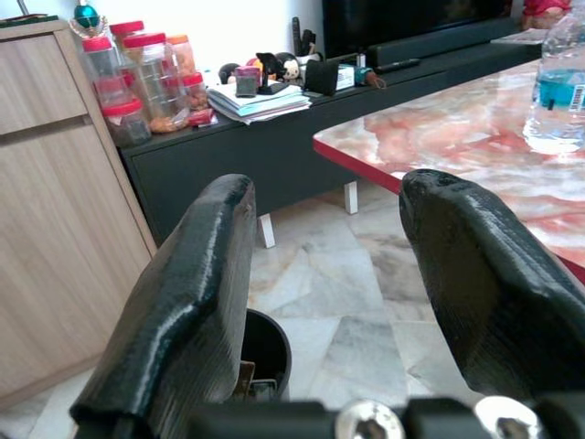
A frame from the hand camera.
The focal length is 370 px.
Looking through the camera, the point at (215,144) is about 105.2 centimetres away.
The distance between the camera and the point at (18,269) comes out to 84.2 centimetres.
The estimated depth of the point at (119,15) from the camera is 115.8 centimetres.
The distance from the camera to the point at (26,398) exceeds that to the point at (241,322) by 93.7 centimetres.
The distance of the point at (26,398) from the point at (119,15) is about 114.0 centimetres.
Looking through the camera, the point at (534,124) is about 35.4 centimetres away.
distance from the point at (443,149) to the point at (241,322) is roughly 35.9 centimetres
